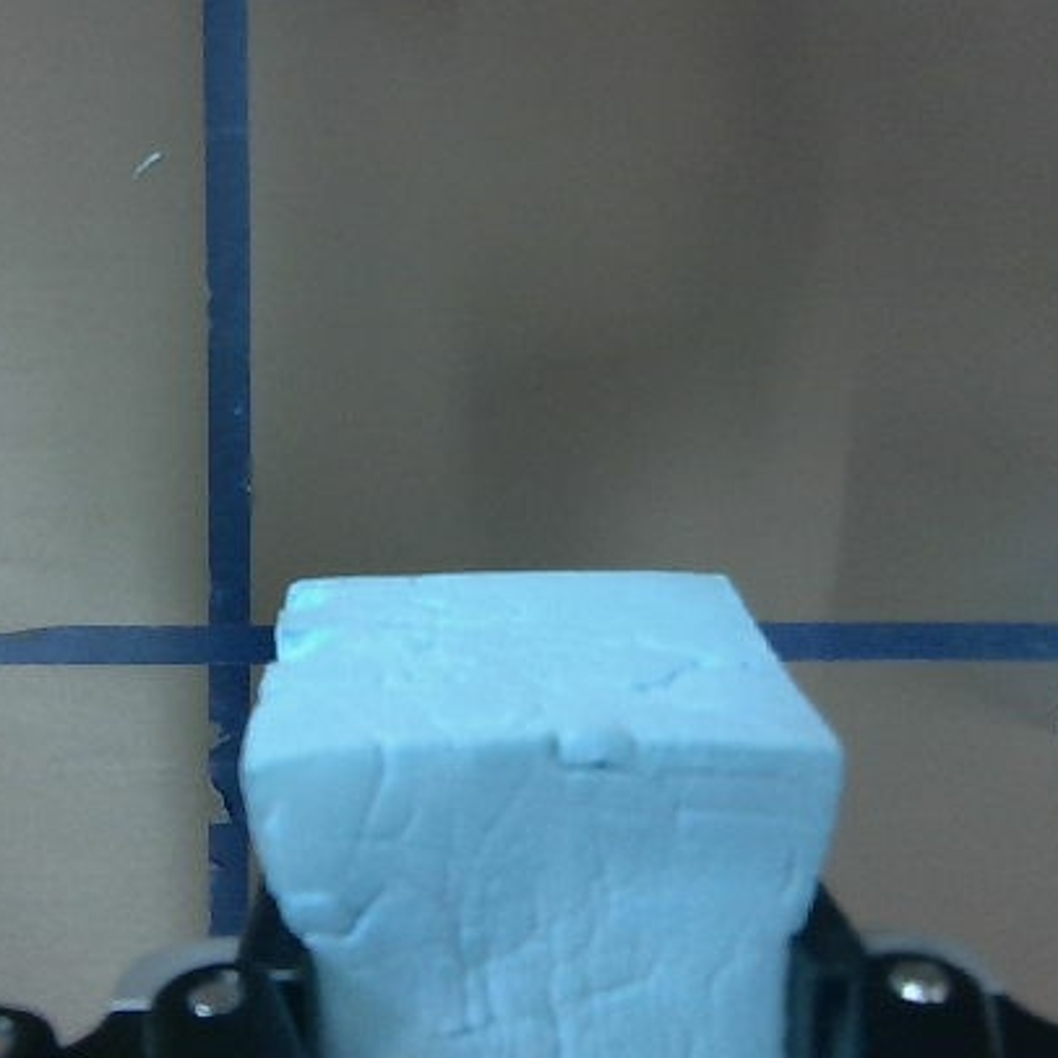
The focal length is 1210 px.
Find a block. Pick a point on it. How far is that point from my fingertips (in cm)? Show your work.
Where the fingertips would meet: at (522, 871), depth ~ 16.0 cm
Block: at (540, 796), depth ~ 12.3 cm
Ahead = object depth - fingertip depth = 12.3 - 16.0 = -3.7 cm
Right of the fingertips ~ -0.1 cm
Down from the fingertips ~ -2.1 cm
Distance = sqrt(ahead**2 + right**2 + down**2) = sqrt((-3.7)**2 + (-0.1)**2 + (-2.1)**2) = 4.3 cm
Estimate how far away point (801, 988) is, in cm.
11.2
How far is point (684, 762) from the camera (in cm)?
12.3
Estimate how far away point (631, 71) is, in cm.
27.1
